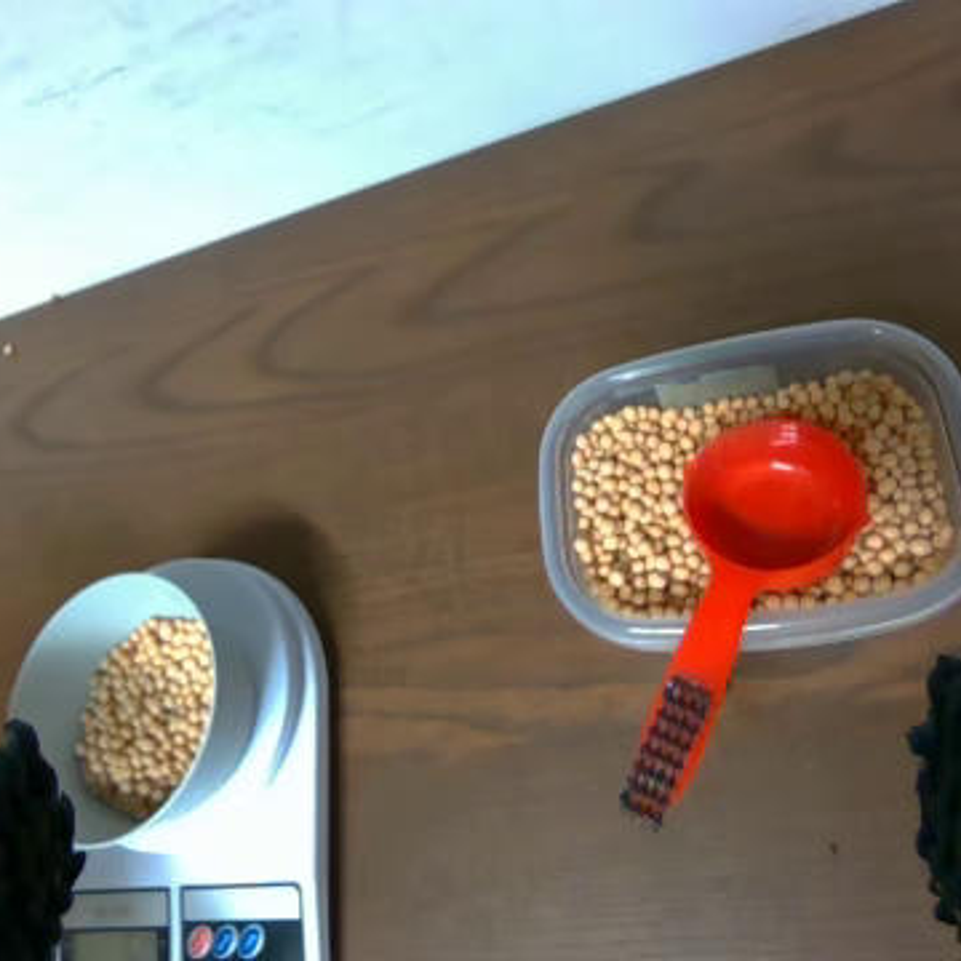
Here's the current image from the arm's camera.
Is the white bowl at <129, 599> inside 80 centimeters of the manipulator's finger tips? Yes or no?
Yes

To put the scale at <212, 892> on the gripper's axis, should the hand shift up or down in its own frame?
Down

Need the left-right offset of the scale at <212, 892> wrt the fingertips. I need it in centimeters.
Left 11.8 centimeters

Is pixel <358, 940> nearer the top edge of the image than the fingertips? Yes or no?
No

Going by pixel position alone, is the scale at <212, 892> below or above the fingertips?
Below

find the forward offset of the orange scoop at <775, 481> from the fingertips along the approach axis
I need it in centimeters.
22.8 centimeters

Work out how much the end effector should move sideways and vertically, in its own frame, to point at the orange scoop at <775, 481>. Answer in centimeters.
Right 11.8 centimeters, then down 6.8 centimeters

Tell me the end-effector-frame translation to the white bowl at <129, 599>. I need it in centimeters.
Left 16.3 centimeters, then down 15.7 centimeters, then forward 28.3 centimeters

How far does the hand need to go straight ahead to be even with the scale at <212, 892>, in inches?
8.4 inches

